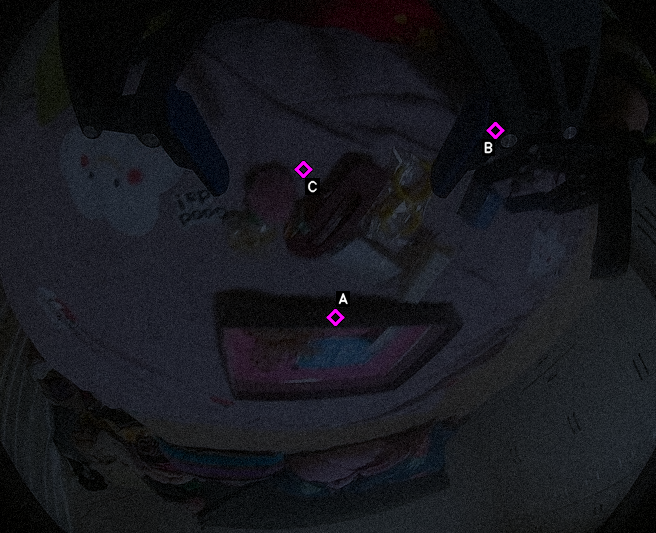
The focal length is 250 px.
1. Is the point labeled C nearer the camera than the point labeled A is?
Yes.
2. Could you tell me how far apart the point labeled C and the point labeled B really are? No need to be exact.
Around 6 in.
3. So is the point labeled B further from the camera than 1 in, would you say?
Yes.
